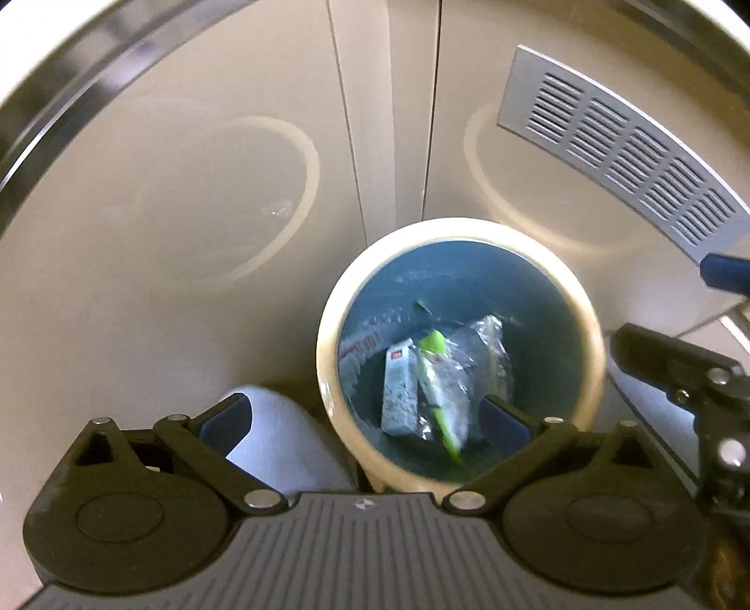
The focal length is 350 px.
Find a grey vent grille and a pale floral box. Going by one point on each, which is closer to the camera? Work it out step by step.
Grey vent grille: pixel (618, 150), depth ≈ 18.8 cm
Pale floral box: pixel (399, 394), depth ≈ 48.7 cm
Compare the depths: 18.8 < 48.7
Closer to the camera: grey vent grille
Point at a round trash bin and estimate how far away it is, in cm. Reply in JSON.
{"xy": [327, 323], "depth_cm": 35.5}
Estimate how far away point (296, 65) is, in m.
0.198
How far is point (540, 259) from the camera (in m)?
0.323
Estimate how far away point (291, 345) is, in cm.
45.8
